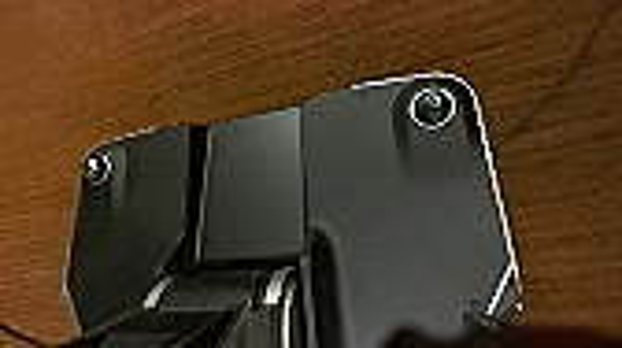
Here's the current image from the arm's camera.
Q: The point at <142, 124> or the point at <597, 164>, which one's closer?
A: point at <597, 164>
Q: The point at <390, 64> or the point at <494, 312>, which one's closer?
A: point at <494, 312>
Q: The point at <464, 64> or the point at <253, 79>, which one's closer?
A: point at <464, 64>
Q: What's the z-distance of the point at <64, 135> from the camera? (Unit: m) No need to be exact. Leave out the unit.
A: 0.93
